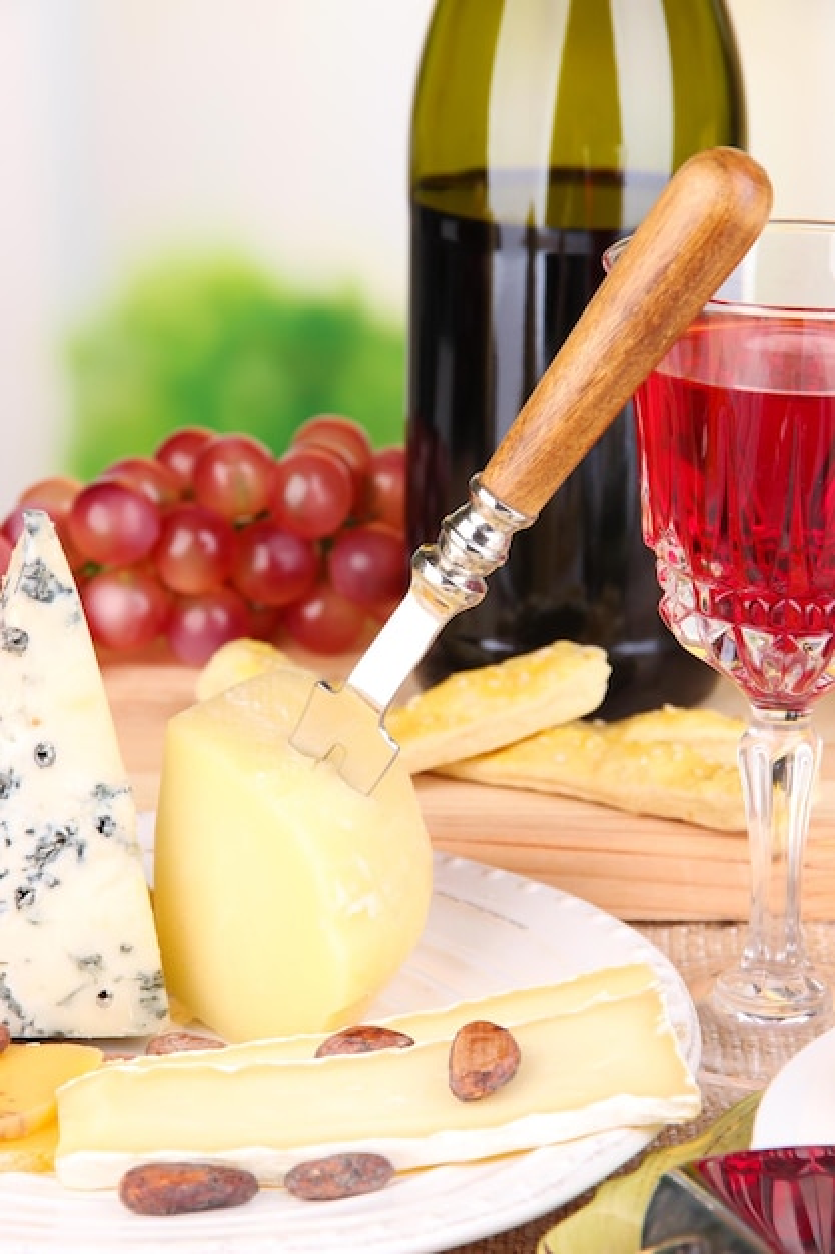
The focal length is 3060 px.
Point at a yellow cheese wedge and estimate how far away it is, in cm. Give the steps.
Pixel: (381, 1102)
Endpoints: (63, 1132), (687, 1072)
Size in pixels = √((687 - 63)² + (1132 - 1072)²) = 627 px
Real size ≈ 10.6 cm
Depth = focal length × real size / size in pixels = 3060 × 10.6 / 627 = 51.7 cm
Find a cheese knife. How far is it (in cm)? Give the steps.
Pixel: (549, 437)
Endpoints: (321, 756), (747, 161)
Size in pixels = √((747 - 321)² + (756 - 161)²) = 732 px
Real size ≈ 12.9 cm
Depth = focal length × real size / size in pixels = 3060 × 12.9 / 732 = 53.9 cm
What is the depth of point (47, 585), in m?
0.560
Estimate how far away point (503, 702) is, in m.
0.668
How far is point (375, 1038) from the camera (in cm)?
53.5
